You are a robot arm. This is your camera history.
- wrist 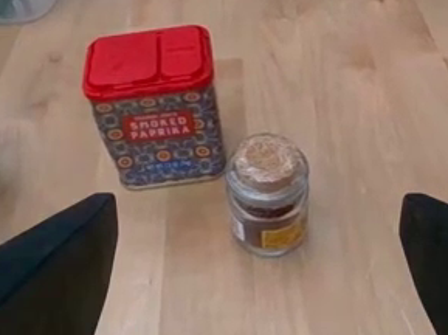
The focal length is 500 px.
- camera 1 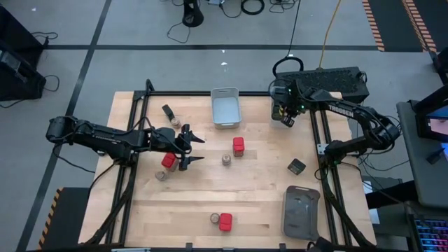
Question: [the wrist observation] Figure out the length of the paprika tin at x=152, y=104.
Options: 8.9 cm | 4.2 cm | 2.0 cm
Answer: 8.9 cm

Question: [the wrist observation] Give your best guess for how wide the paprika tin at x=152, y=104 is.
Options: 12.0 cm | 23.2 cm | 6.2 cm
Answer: 6.2 cm

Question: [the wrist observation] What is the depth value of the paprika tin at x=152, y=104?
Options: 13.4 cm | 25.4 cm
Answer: 25.4 cm

